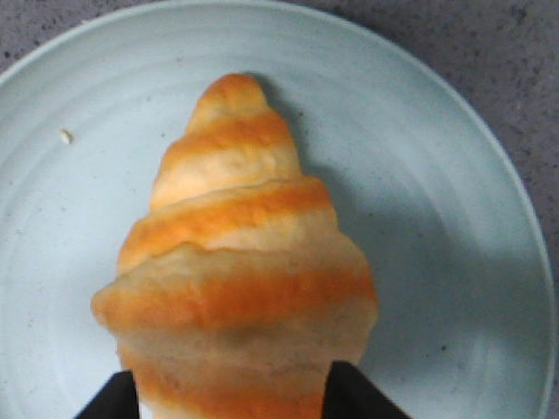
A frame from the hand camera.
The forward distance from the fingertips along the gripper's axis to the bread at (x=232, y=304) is 3.3 cm.
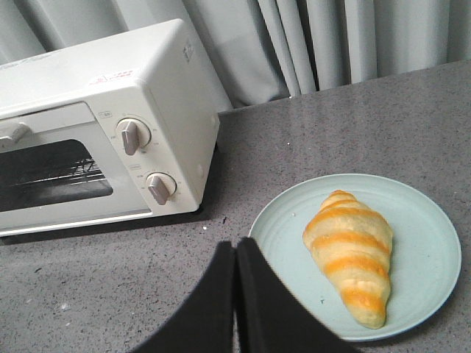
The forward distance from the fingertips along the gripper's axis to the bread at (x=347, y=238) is 19.2 cm.
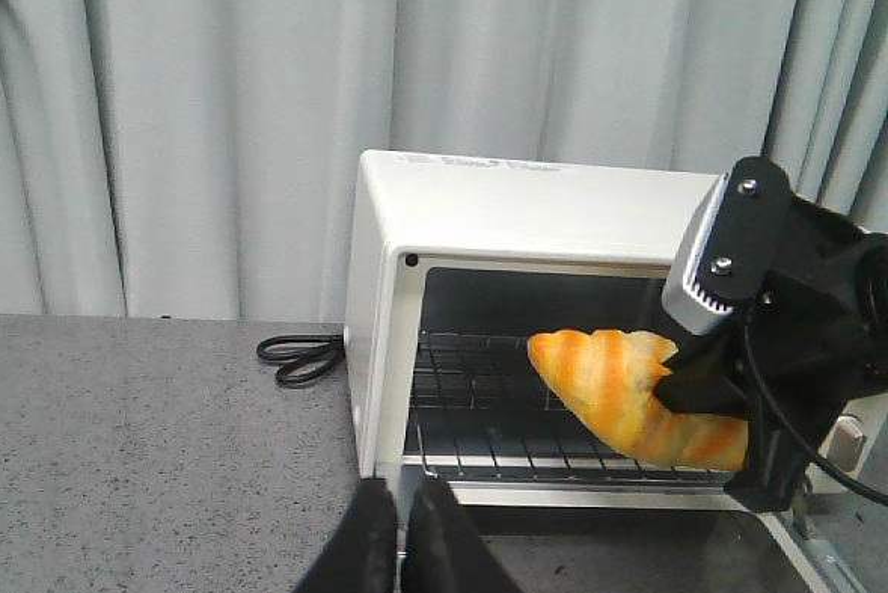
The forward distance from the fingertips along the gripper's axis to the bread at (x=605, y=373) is 26.9 cm.
